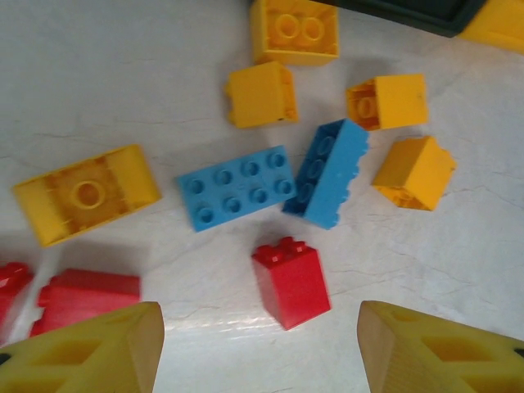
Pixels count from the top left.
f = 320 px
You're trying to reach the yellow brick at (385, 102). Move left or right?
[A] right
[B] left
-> [A]
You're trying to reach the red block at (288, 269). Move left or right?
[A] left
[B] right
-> [B]
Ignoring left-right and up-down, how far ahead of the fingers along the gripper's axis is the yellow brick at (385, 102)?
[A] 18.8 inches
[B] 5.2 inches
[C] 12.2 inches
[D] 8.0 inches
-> [B]
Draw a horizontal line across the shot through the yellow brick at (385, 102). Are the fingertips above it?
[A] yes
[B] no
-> [B]
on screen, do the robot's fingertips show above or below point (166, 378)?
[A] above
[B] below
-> [A]
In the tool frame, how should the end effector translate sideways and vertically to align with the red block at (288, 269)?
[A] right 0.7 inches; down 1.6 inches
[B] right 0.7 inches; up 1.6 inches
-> [A]
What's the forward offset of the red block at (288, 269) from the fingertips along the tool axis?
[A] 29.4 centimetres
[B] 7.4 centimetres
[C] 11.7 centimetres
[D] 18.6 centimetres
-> [B]
